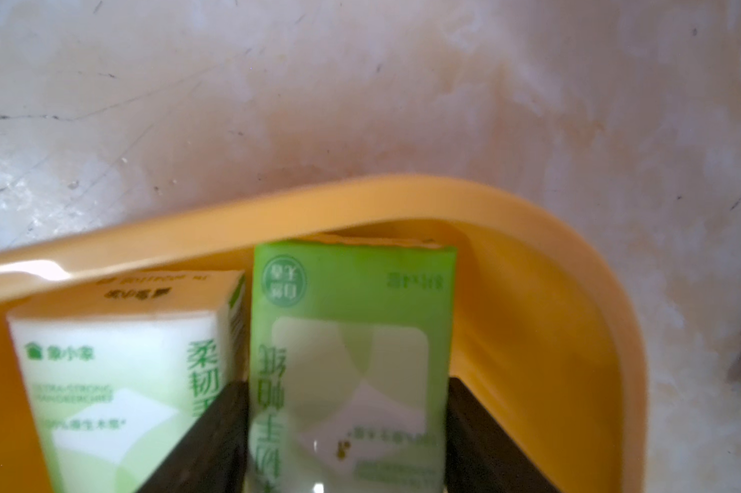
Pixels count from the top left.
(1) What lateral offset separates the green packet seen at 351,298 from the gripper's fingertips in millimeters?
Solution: From here, 3 millimeters to the right.
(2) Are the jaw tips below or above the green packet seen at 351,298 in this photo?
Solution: In the photo, the jaw tips are below the green packet seen at 351,298.
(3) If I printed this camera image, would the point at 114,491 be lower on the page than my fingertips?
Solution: Yes.
